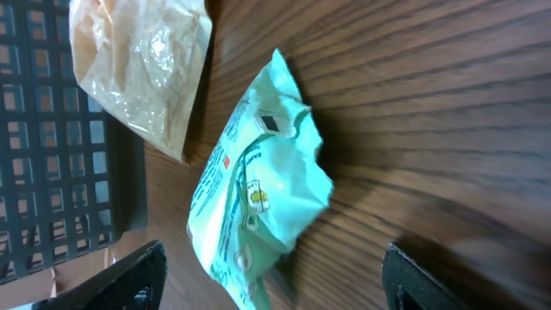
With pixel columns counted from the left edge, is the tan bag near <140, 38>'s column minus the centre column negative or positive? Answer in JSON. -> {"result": "negative"}
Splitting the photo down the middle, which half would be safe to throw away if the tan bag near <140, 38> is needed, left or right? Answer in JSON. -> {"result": "right"}
